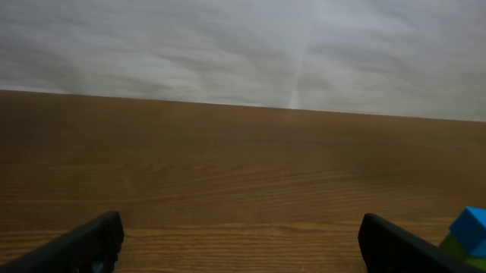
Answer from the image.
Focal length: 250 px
For the gripper to line up with the blue cube, what vertical move in the gripper's own frame is needed, in cm? A rough figure will do. down: 9 cm
Right or left: which way to slide the gripper toward the blue cube? right
Give me the depth of the blue cube. (in cm) A rough figure will do. 21 cm
